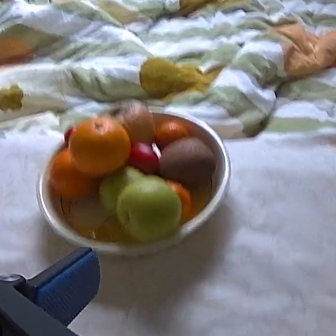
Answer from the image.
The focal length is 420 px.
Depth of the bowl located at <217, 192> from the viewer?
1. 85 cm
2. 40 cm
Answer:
2.
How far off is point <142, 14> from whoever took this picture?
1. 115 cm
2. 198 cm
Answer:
1.
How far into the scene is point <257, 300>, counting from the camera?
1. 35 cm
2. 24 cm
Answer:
1.
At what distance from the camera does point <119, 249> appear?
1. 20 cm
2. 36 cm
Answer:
2.
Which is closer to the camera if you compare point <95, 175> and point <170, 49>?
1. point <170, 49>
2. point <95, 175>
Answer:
2.
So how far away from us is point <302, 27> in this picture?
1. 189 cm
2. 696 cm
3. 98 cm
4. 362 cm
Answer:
3.
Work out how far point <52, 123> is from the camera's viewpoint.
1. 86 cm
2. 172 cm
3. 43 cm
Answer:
1.
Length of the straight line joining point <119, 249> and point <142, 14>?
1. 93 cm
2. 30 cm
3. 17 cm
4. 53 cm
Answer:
1.
